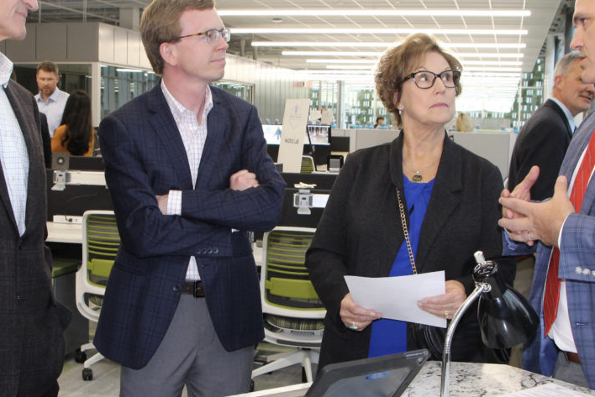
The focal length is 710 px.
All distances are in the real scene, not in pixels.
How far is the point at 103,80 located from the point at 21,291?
484 inches

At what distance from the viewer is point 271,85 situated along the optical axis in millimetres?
22264

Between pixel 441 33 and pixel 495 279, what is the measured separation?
15.1 m

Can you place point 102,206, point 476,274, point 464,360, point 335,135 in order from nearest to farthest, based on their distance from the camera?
point 476,274
point 464,360
point 102,206
point 335,135

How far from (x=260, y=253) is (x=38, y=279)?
2.44 m

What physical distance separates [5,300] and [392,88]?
3.90 ft

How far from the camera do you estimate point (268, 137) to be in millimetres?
9567

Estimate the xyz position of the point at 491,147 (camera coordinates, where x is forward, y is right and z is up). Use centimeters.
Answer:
(456, 124, 33)

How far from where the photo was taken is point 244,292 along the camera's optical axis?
2009 millimetres

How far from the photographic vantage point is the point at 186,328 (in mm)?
1941

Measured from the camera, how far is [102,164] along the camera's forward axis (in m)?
4.80

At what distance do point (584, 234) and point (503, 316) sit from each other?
0.37m

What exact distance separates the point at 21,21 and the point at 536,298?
55.3 inches

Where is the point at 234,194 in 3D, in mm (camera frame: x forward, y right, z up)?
(1985, -176, 12)

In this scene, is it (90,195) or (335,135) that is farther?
(335,135)

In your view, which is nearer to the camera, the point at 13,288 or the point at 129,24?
the point at 13,288

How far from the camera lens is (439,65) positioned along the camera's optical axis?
6.54ft

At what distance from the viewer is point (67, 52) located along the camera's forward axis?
1308 centimetres

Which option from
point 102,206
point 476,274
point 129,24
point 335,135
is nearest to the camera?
point 476,274

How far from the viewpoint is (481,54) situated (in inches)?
740

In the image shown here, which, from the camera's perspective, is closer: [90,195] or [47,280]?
[47,280]

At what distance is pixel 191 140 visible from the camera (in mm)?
2042

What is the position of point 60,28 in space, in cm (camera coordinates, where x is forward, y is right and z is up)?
(1307, -437, 313)
